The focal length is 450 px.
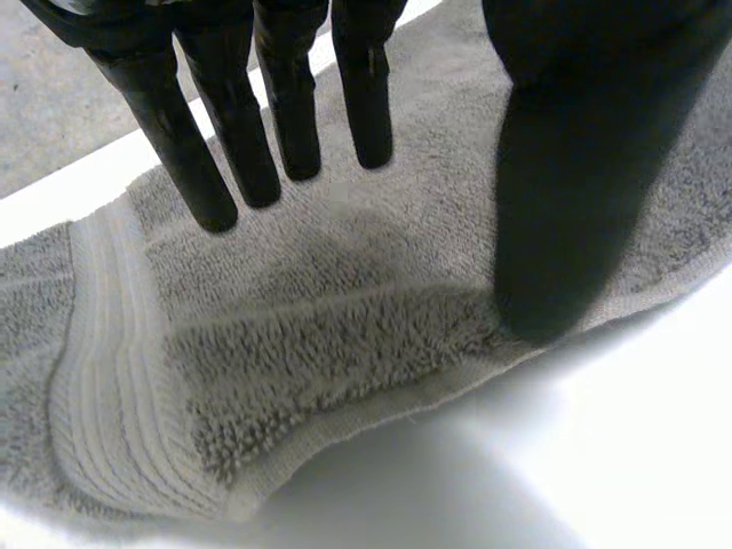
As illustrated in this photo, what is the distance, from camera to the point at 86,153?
0.594 metres

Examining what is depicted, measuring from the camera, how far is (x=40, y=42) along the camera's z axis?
532 mm

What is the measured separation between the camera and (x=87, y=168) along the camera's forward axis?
21.51 inches

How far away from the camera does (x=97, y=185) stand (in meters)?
0.490

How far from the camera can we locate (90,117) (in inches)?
23.06

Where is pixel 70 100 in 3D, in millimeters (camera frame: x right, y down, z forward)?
(-378, -228, 567)

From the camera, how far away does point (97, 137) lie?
0.597 m

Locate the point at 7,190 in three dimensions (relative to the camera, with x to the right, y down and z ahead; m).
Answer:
(-0.454, -0.111, 0.561)

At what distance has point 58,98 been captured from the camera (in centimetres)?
56.0

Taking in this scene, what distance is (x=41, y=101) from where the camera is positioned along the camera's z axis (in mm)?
551

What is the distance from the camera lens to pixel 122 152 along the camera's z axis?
1.816 feet
